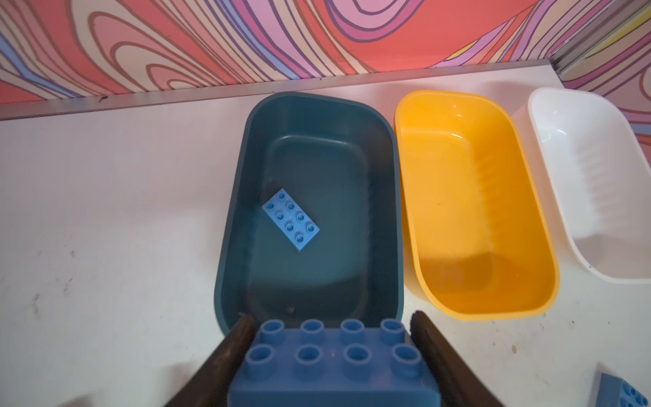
how far away is the dark teal container located at (233, 226) from the camera in this shot
[A] 0.409 metres
[B] 0.205 metres
[B] 0.205 metres

What depth does the camera see the flat blue brick located at (291, 218) at?
[A] 0.253 metres
[B] 0.126 metres
[A] 0.253 metres

Which one is closer to the lens, the point at (71, 355) or the point at (103, 194), in this image?
[A] the point at (103, 194)
[B] the point at (71, 355)
[B] the point at (71, 355)

is the point at (596, 315) more distant from the lens than the point at (266, 390)
[A] No
[B] Yes
[B] Yes

Is the point at (293, 147) or is the point at (218, 238) the farther one from the camera?
[A] the point at (218, 238)
[B] the point at (293, 147)
[B] the point at (293, 147)

Quick one: depth of the point at (145, 151)?
[A] 0.279 metres
[B] 0.143 metres
[C] 0.037 metres
[D] 0.073 metres
[A] 0.279 metres

How much distance lies between the dark teal container located at (233, 226) and the flat blue brick located at (291, 218), point to point?
[A] 0.066 metres
[B] 0.034 metres
[A] 0.066 metres

Measure the straight-line distance from the point at (71, 355) to the point at (145, 151).
[A] 0.059 metres
[B] 0.110 metres
[C] 0.204 metres
[D] 0.381 metres
[C] 0.204 metres

